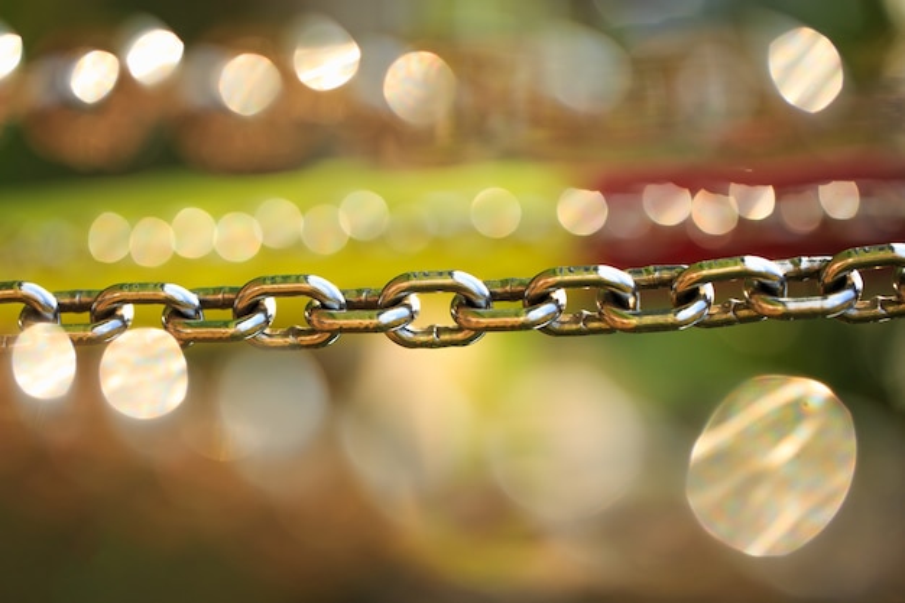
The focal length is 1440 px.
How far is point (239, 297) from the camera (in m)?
0.483
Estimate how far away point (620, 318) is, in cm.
47.4
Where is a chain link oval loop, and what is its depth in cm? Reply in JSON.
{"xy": [509, 314], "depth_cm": 47.1}
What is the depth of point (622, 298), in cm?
47.7
